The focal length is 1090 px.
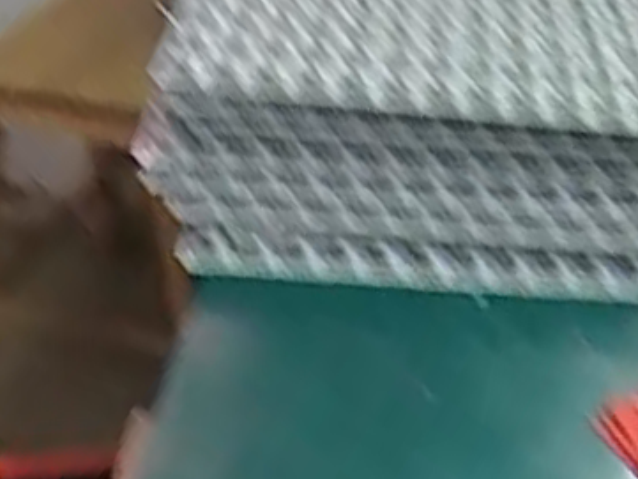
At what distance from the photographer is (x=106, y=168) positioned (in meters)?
1.710

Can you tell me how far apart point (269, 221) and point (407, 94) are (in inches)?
3.89

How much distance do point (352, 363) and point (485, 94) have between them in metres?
0.170

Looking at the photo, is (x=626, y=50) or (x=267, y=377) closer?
(x=267, y=377)

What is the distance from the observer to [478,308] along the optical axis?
1.818 ft

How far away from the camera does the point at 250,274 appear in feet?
1.877

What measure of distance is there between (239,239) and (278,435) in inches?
4.44

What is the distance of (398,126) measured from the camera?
57.7cm

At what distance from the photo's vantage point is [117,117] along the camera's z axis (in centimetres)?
116.9

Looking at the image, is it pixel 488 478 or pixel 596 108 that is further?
pixel 596 108

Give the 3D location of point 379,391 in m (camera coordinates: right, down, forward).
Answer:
(0.028, 0.070, 0.499)

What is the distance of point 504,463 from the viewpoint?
0.460 meters

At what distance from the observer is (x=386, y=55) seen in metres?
0.604

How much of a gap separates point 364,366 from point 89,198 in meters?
1.299

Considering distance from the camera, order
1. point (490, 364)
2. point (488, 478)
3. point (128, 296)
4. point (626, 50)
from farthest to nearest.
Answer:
point (128, 296)
point (626, 50)
point (490, 364)
point (488, 478)

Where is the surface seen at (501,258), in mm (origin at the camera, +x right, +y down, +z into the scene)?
(96, 10, 574)

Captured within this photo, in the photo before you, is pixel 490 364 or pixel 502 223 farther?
pixel 502 223

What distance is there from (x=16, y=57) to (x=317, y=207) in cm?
118.6

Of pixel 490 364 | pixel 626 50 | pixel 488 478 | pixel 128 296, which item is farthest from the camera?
pixel 128 296

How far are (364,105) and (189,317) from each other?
0.142m

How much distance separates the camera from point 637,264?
22.67 inches

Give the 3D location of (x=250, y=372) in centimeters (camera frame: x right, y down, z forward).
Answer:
(-3.3, 6.4, 52.7)

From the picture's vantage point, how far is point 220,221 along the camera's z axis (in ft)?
1.882
